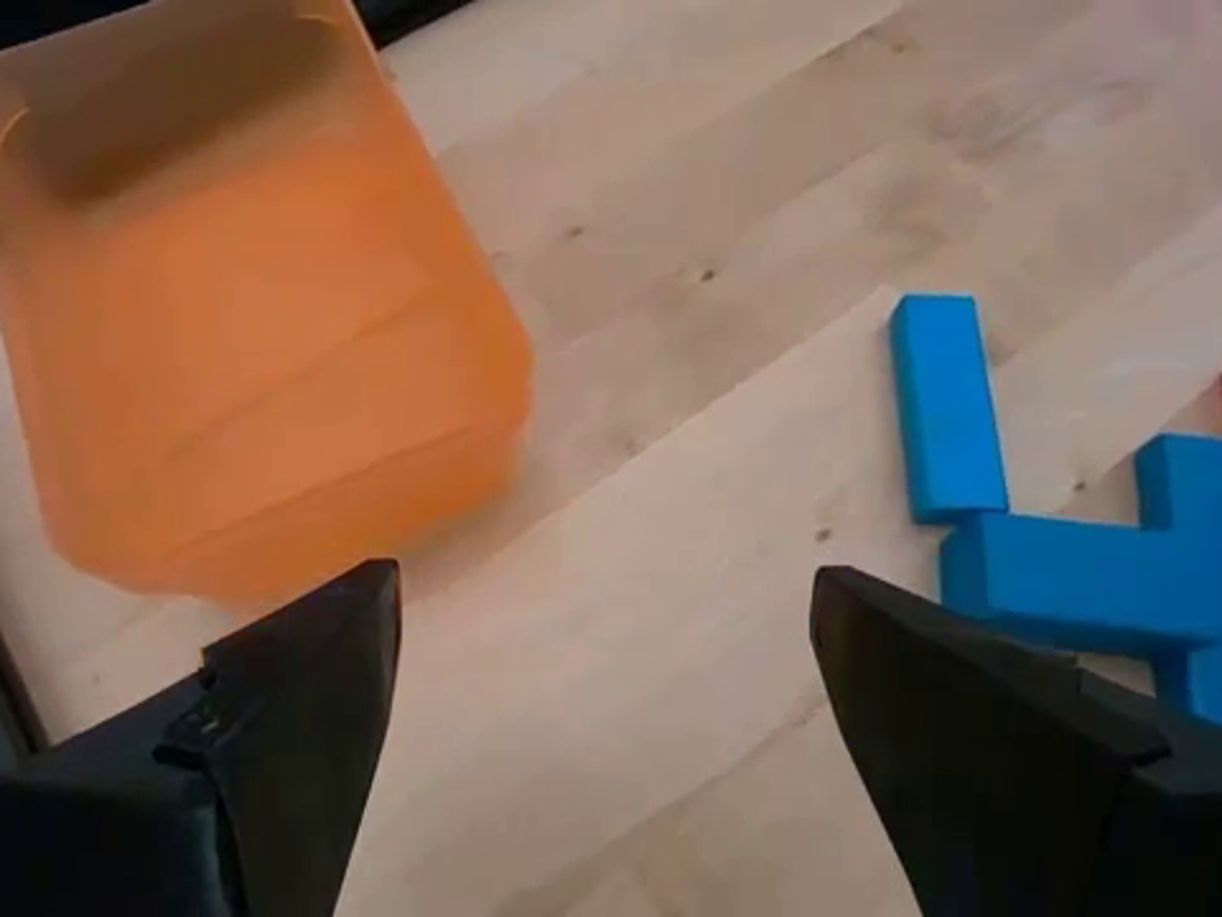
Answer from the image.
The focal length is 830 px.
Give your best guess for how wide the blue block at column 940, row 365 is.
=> Probably around 2.8 cm.
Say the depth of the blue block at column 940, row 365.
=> Approximately 26.5 cm.
